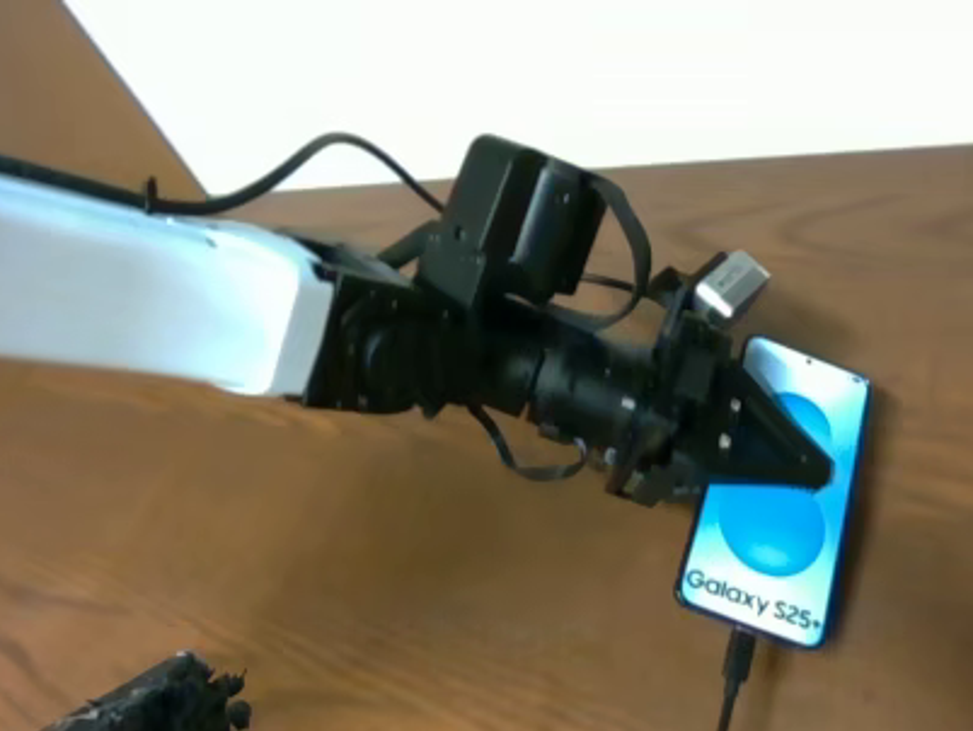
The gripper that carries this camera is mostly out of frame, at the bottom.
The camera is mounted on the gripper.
Is the target, the phone at 768,536, left or right of where the fingers are?
Answer:
right
How far does the hand have to reach forward to get level with the phone at 768,536? Report lengths in m.
Answer:
approx. 0.250 m
